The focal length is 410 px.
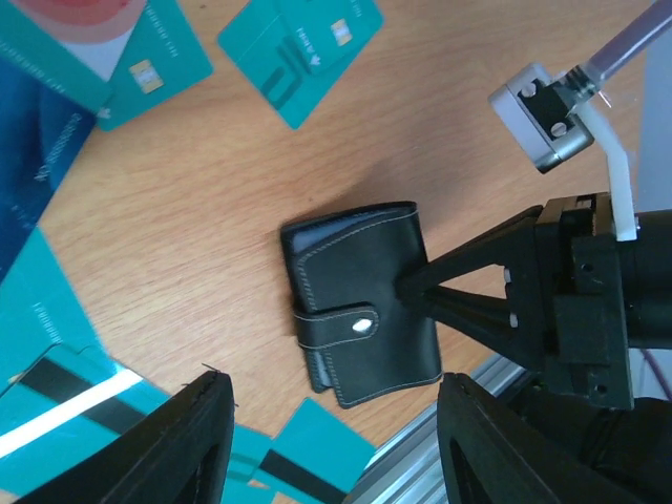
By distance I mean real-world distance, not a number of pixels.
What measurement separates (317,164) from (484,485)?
0.170 m

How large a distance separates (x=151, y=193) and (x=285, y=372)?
0.119 meters

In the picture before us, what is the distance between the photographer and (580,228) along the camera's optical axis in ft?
0.545

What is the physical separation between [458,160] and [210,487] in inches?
9.89

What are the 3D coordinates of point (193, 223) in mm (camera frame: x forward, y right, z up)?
(184, -62, 12)

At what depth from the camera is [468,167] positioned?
290 millimetres

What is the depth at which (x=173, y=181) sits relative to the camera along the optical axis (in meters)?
0.175

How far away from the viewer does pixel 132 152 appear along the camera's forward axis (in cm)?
16.4

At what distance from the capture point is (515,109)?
163 millimetres

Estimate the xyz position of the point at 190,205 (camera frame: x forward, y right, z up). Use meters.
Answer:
(0.181, -0.063, 0.019)

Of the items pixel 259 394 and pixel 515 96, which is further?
pixel 259 394

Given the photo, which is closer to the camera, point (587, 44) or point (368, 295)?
point (368, 295)

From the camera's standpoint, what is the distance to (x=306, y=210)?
0.217 meters

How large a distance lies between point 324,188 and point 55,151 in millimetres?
121

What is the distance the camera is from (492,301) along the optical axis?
0.209 metres

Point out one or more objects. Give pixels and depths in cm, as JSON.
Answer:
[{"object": "black card holder", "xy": [362, 305], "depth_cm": 22.0}]

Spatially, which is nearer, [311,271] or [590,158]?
[311,271]

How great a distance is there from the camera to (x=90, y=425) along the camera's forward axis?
0.567 ft
